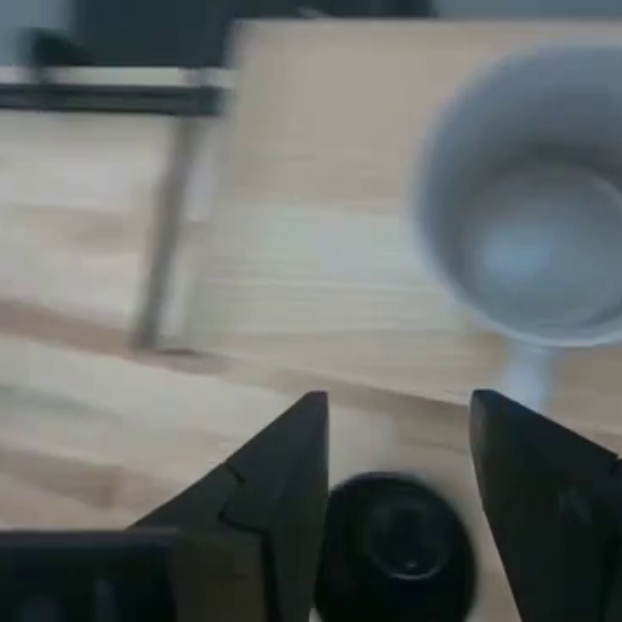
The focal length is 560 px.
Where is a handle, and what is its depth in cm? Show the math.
Pixel: (526, 374)
Endpoints: (504, 370), (549, 381)
Size in the image = √((549 − 504)² + (381 − 370)²) = 46 px
Actual size ≈ 2.1 cm
Depth = focal length × actual size / size in the image = 560 × 2.1 / 46 = 25.6 cm
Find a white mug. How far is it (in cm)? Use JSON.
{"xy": [583, 190], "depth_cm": 26.6}
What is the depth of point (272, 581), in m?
0.060
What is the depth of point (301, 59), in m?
0.314
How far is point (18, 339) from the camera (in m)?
0.534
